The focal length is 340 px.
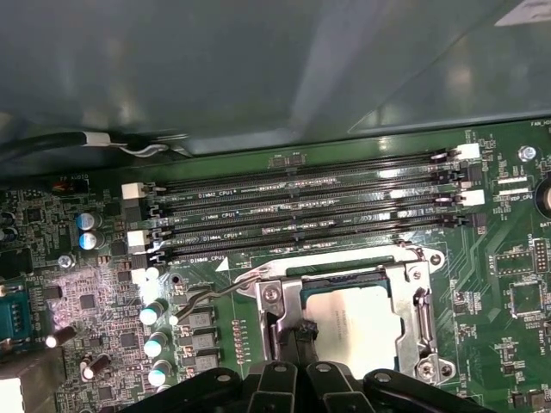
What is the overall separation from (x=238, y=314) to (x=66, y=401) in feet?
0.307

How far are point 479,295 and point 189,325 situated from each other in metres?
0.144

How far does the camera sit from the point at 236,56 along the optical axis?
2.80 inches

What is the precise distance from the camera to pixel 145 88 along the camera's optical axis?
84 mm

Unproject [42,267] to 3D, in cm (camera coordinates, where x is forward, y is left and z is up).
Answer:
(16.2, 11.1, -2.7)

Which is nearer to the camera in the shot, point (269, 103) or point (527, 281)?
point (269, 103)

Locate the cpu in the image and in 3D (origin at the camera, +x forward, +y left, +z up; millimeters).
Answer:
[353,323], at (159, -37, -52)

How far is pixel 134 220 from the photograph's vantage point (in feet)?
0.478

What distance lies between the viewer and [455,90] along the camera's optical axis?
0.353 ft

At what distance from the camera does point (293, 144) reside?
6.41 inches

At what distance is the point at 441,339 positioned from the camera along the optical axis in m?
0.170

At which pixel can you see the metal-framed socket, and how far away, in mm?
(421, 303), 162 mm

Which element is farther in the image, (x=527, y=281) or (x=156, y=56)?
(x=527, y=281)

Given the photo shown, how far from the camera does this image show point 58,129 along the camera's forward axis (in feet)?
0.350

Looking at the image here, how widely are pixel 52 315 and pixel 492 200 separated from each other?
0.223 m

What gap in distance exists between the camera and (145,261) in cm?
14.5

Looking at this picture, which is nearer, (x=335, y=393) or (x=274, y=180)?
(x=335, y=393)

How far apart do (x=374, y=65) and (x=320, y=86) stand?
0.052 ft

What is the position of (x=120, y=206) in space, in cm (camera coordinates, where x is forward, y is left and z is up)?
(16.2, 7.3, 0.2)
